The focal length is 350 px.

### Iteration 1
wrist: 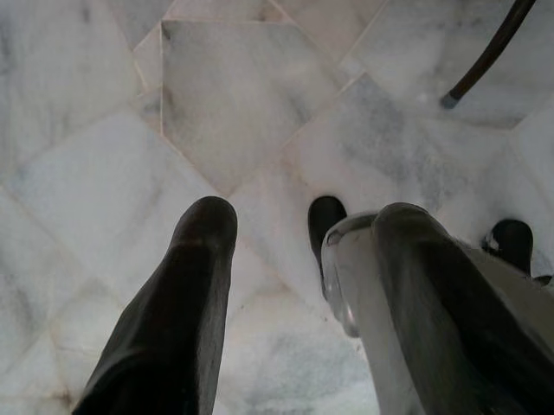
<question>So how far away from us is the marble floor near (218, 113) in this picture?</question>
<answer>about 64.8 cm</answer>
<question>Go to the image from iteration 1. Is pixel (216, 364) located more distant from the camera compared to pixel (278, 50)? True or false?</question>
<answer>false</answer>
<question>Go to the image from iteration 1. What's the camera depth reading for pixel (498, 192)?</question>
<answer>about 62.0 cm</answer>

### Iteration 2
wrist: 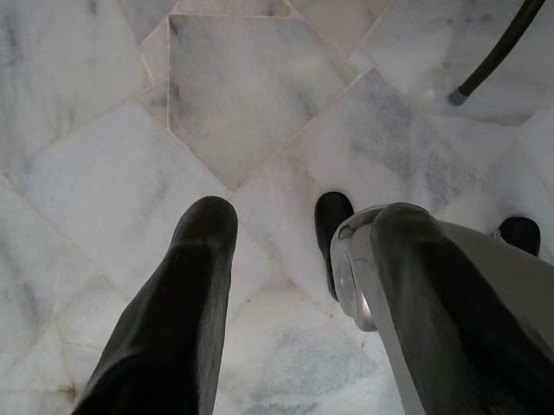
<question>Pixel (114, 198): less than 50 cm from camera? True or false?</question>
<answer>false</answer>
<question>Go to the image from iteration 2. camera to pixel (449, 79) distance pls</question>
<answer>about 61.9 cm</answer>
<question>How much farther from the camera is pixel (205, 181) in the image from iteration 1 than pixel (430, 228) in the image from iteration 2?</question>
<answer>57.1 cm</answer>
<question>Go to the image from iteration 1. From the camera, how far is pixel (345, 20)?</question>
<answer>about 63.1 cm</answer>
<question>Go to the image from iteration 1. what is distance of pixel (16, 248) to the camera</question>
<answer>about 68.5 cm</answer>
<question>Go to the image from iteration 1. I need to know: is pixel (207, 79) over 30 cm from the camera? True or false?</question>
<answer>true</answer>
